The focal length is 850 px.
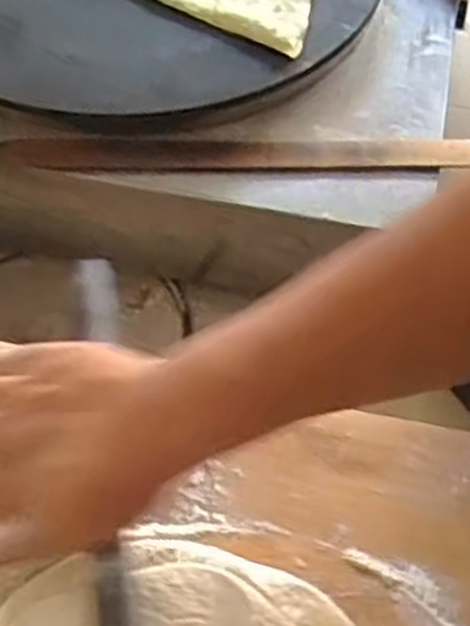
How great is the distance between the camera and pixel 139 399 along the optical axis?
389 millimetres

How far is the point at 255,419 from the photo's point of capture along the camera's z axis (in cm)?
38.6

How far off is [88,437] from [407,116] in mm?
512

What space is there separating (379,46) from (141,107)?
10.30 inches

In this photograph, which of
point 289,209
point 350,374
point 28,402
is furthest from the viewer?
point 289,209

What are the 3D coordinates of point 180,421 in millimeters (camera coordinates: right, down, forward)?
(-24, 48, 384)

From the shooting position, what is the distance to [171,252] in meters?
0.821

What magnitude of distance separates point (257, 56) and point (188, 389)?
1.563 ft

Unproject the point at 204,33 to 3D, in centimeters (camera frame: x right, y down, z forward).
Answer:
(-2.9, -26.4, 79.0)

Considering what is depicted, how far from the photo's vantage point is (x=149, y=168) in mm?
745

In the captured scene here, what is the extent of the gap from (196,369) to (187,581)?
11.2 centimetres

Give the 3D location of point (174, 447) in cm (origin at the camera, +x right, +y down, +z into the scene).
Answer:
(-2.6, 5.9, 38.6)

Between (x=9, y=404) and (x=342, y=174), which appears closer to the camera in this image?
(x=9, y=404)

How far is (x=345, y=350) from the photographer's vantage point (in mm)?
372

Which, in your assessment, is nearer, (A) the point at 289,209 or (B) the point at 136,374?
(B) the point at 136,374

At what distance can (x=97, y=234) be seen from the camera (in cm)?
83.1

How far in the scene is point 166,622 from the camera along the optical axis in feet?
1.365

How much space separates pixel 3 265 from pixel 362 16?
17.34 inches

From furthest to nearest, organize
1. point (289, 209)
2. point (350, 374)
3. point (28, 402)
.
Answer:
point (289, 209) > point (28, 402) > point (350, 374)

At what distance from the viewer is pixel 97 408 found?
1.325ft

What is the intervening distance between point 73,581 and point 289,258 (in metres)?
0.425

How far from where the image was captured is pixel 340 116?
0.784 metres
